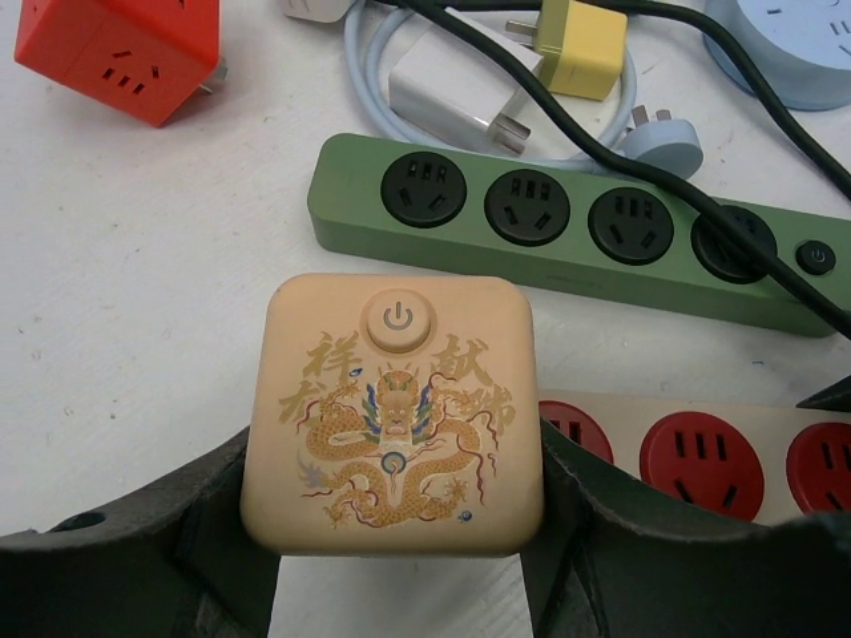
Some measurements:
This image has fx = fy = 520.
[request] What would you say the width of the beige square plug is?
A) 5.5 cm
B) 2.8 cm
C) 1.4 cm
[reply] A
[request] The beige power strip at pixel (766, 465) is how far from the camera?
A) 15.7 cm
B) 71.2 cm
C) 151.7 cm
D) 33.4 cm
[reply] A
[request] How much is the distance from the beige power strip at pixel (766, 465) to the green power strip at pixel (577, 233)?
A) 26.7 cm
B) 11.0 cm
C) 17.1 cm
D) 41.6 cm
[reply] B
